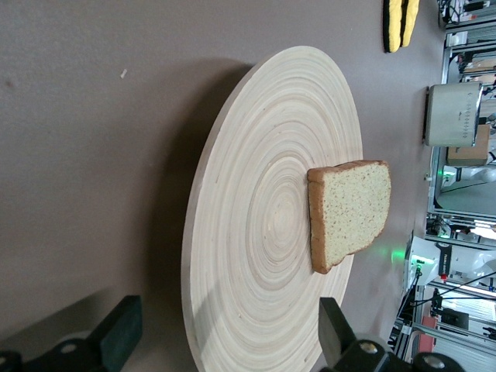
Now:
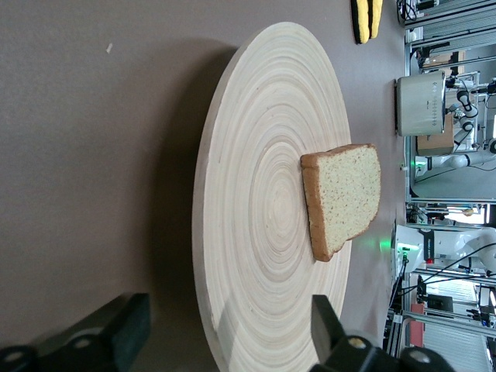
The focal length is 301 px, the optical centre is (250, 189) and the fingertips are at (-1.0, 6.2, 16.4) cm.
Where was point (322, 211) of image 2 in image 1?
[324, 226]
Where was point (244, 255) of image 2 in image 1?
[237, 265]
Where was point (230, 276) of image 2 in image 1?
[220, 285]
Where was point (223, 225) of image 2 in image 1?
[217, 238]
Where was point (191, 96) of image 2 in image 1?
[199, 114]
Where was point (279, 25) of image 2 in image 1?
[290, 49]
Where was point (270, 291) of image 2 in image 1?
[261, 298]
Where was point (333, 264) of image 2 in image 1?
[332, 276]
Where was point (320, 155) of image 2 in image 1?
[327, 170]
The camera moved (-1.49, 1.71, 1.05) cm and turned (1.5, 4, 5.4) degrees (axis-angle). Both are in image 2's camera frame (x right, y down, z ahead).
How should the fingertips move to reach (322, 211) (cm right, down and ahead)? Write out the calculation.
Same point in image 1: (324, 226)
Lens distortion: small
Without the rotation = (324, 226) rotated by (-1.5, -4, -5.4) degrees = (306, 227)
Parallax in x = 306 − 322 = -16 px
Pixels from centre = 306 − 250 = 56 px
Depth = (focal length × move right − pixels from centre × move ahead) / parallax = (301 × (-1.49) − 56 × 1.05) / (-16) = (-448.49 − 58.8) / (-16) = -507.29 / (-16) = 31.7 cm
Right of the camera = (x − centre x) × depth / focal length = (322 − 250) × 31.7 / 301 = 7.6 cm
Down from the camera = (y − centre y) × depth / focal length = (211 − 189) × 31.7 / 301 = 2.3 cm
From the fingertips = (right, down, depth) − fingertips = (7.6, 2.3, 31.7) − (-1.0, 6.2, 16.4) = (8.6, -3.9, 15.3) cm
Between the fingers? no
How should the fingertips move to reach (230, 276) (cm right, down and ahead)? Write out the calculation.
Same point in image 1: (220, 285)
Lens distortion: small
Without the rotation = (220, 285) rotated by (-1.5, -4, -5.4) degrees = (208, 298)
Parallax in x = 208 − 230 = -22 px
Pixels from centre = 208 − 250 = -42 px
Depth = (focal length × move right − pixels from centre × move ahead) / parallax = (301 × (-1.49) − (-42) × 1.05) / (-22) = (-448.49 − (-44.1)) / (-22) = -404.39 / (-22) = 18.4 cm
Right of the camera = (x − centre x) × depth / focal length = (230 − 250) × 18.4 / 301 = -1.2 cm
Down from the camera = (y − centre y) × depth / focal length = (276 − 189) × 18.4 / 301 = 5.3 cm
From the fingertips = (right, down, depth) − fingertips = (-1.2, 5.3, 18.4) − (-1.0, 6.2, 16.4) = (-0.2, -0.9, 2.0) cm
Between the fingers? no
